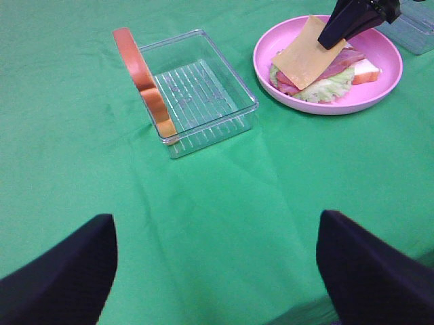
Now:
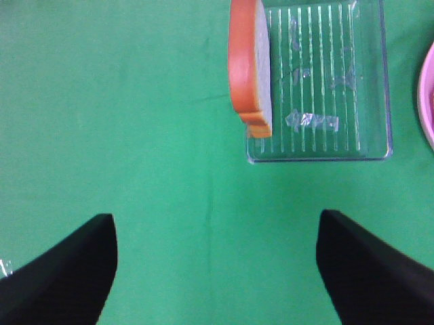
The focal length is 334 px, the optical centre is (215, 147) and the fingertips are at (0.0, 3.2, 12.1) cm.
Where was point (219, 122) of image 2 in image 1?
[134, 147]
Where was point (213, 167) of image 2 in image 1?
[140, 178]
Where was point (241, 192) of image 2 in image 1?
[172, 186]
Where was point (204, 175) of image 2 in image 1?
[134, 188]
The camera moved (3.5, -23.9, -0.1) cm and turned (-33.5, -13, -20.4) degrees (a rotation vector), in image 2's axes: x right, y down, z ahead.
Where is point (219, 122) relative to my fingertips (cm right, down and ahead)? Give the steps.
Match in image 1: (134, 147)
Lens distortion: small
Corrected for the turn = (134, 147) rotated by (33.5, 13, 20.4) degrees = (249, -89)
Parallax in y = -89 − 122 = -211 px
Pixels from centre = -89 − 147 = -236 px
Depth = (focal length × move down − pixels from centre × move ahead) ÷ parallax = (334 × (-23.9) − (-236) × (-0.1)) ÷ (-211) = (-7982.6 − 23.6) ÷ (-211) = -8006.2 ÷ (-211) = 37.9 cm
Right of the camera = (x − centre x) × depth ÷ focal length = (219 − 215) × 37.9 ÷ 334 = 0.5 cm
Down from the camera = (y − centre y) × depth ÷ focal length = (122 − 147) × 37.9 ÷ 334 = -2.8 cm
Offset = (right, down, depth) − fingertips = (0.5, -2.8, 37.9) − (0.0, 3.2, 12.1) = (0.5, -6.0, 25.8) cm
If I closed now, would that point be between the fingertips? no
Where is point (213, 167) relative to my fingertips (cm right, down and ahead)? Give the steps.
Match in image 1: (140, 178)
Lens distortion: small
Corrected for the turn = (140, 178) rotated by (33.5, 13, 20.4) degrees = (244, -45)
Parallax in y = -45 − 167 = -212 px
Pixels from centre = -45 − 147 = -192 px
Depth = (focal length × move down − pixels from centre × move ahead) ÷ parallax = (334 × (-23.9) − (-192) × (-0.1)) ÷ (-212) = (-7982.6 − 19.2) ÷ (-212) = -8001.8 ÷ (-212) = 37.7 cm
Right of the camera = (x − centre x) × depth ÷ focal length = (213 − 215) × 37.7 ÷ 334 = -0.2 cm
Down from the camera = (y − centre y) × depth ÷ focal length = (167 − 147) × 37.7 ÷ 334 = 2.3 cm
Offset = (right, down, depth) − fingertips = (-0.2, 2.3, 37.7) − (0.0, 3.2, 12.1) = (-0.2, -0.9, 25.6) cm
If I closed now, would that point be between the fingertips? no
